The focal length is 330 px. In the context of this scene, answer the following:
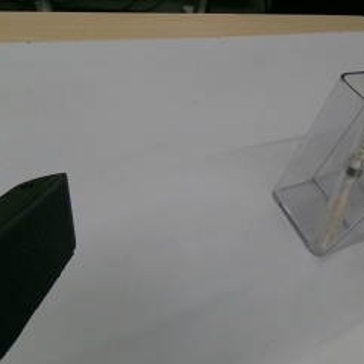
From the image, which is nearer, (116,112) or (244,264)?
(244,264)

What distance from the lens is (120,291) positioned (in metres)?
0.18

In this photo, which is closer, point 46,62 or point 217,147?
point 217,147

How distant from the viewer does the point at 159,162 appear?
242 mm

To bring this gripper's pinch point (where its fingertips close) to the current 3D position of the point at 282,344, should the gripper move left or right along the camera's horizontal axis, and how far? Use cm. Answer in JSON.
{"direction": "right", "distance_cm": 3.5}

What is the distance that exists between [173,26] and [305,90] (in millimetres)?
188

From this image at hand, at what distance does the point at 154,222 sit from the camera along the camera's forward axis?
210 mm

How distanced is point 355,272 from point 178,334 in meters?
0.12

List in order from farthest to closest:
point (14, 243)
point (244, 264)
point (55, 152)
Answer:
point (55, 152)
point (244, 264)
point (14, 243)

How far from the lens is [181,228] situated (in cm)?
21.0

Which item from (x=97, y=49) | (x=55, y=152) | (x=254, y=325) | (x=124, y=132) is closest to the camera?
(x=254, y=325)

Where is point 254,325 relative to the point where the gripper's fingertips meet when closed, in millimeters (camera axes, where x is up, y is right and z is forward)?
(-71, 20, 65)

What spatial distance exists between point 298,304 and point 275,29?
409mm

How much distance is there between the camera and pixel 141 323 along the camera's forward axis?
0.558ft

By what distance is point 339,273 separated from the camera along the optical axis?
20.6cm

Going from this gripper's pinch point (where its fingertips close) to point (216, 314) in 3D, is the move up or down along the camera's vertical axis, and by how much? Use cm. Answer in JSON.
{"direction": "down", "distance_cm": 6.5}

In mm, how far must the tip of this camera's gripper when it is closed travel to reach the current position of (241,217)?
114

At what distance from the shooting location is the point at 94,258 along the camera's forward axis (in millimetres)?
189

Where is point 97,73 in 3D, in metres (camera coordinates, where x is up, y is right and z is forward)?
(0.095, -0.073, 0.296)

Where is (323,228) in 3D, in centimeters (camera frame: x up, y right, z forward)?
(-3.0, 9.1, 20.4)

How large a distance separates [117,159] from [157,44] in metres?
0.17

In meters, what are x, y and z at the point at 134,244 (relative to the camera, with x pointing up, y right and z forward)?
(-0.037, -0.028, 0.198)

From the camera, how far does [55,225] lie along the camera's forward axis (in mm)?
79

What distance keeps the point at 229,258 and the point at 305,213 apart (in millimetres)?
61

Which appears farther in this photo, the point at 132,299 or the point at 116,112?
the point at 116,112

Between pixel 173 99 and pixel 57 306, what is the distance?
19.0cm

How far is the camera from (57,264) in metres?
0.08
